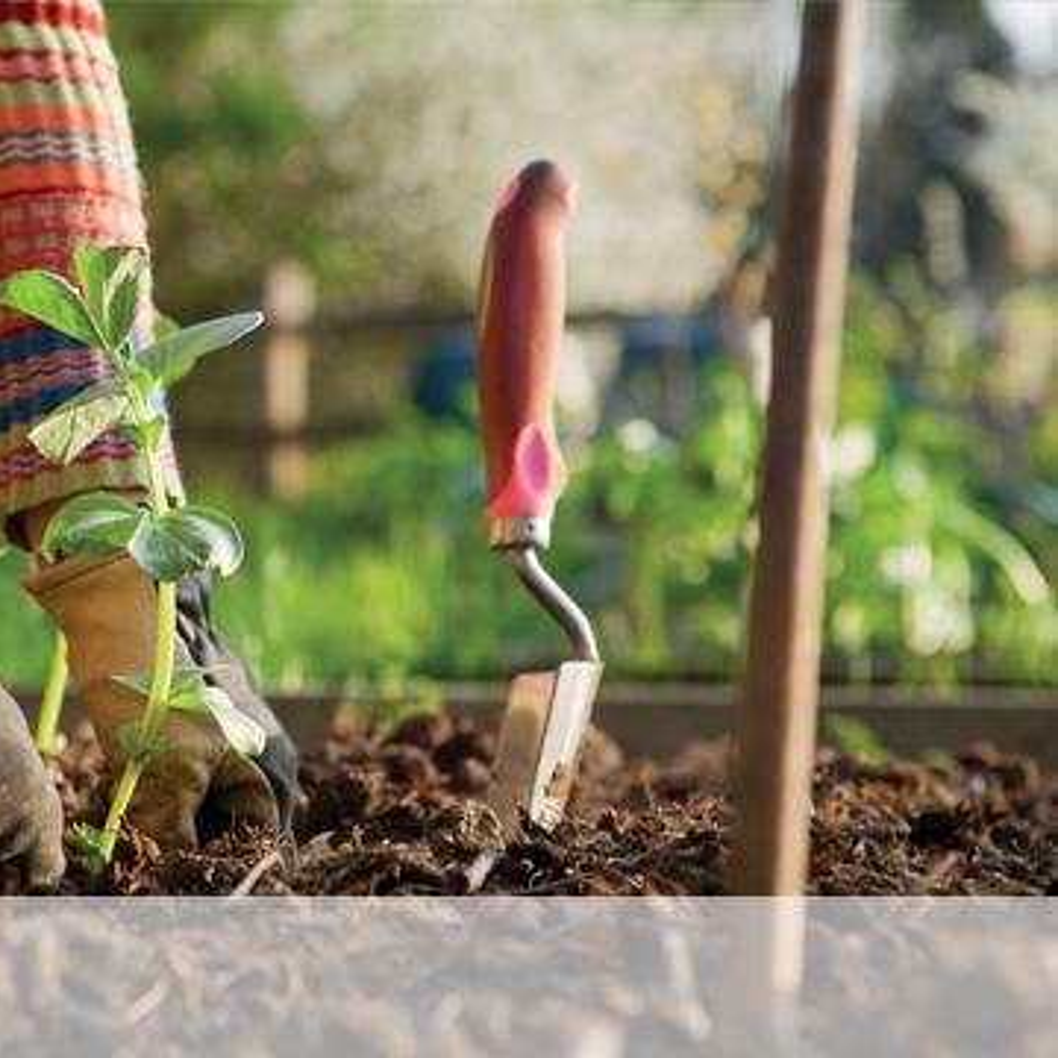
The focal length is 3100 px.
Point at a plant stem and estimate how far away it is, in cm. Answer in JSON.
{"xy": [163, 650], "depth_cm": 109.7}
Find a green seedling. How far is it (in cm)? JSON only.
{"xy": [121, 518], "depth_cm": 107.7}
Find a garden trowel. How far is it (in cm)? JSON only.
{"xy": [530, 486], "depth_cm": 120.6}
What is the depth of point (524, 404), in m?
1.201
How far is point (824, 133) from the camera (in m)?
0.865
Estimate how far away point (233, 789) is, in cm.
117.9
